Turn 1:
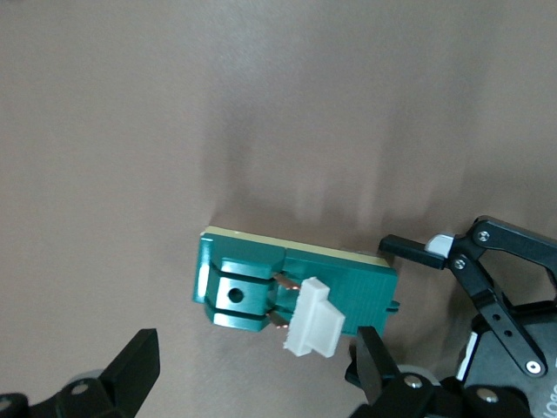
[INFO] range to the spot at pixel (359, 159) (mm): 208
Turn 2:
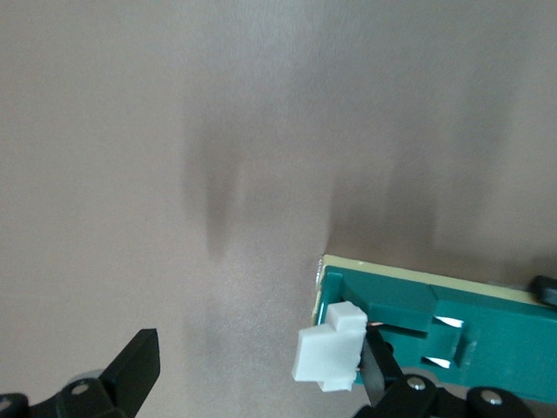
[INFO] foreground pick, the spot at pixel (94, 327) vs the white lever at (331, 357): white lever at (331, 357)
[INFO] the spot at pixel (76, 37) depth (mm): 173
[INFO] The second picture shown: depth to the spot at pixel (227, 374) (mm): 207
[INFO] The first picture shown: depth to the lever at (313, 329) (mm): 162
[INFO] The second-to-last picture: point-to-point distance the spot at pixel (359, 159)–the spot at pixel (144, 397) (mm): 166
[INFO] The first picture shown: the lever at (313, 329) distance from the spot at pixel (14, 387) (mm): 244
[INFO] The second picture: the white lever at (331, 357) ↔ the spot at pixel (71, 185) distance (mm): 168
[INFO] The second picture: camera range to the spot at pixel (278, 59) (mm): 164
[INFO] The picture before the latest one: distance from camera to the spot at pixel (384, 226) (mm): 216
